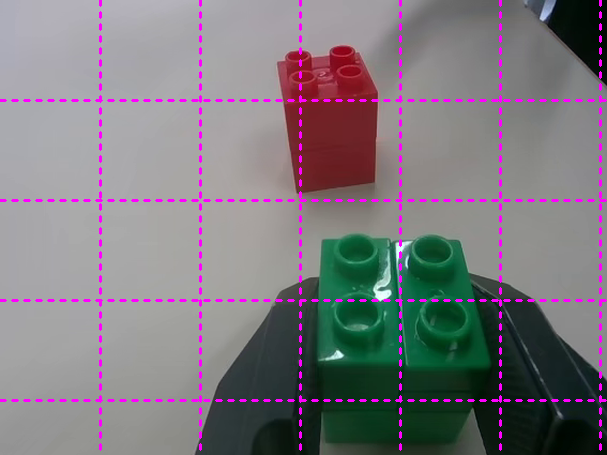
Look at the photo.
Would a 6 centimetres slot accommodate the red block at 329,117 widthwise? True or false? True
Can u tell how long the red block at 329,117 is 5.0 centimetres
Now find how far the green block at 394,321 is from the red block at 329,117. 9.4 centimetres
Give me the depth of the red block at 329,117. 14.8 centimetres
